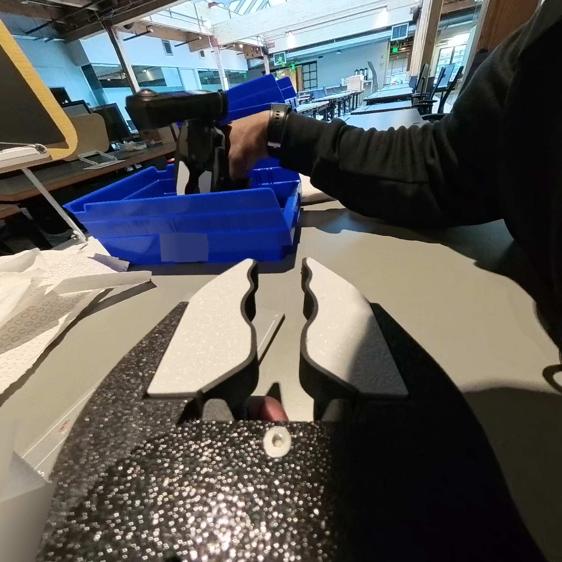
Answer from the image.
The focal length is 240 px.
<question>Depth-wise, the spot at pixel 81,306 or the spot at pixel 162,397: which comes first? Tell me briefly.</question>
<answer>Closer: the spot at pixel 162,397</answer>
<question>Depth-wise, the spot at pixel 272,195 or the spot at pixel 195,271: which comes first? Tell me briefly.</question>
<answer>Closer: the spot at pixel 272,195</answer>
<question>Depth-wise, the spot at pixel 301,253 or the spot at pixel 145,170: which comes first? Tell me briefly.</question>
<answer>Closer: the spot at pixel 301,253</answer>
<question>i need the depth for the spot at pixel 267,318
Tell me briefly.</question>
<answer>Estimated at 23.9 cm.</answer>
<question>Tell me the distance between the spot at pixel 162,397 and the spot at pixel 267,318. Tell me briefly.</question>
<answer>roughly 17.9 cm</answer>
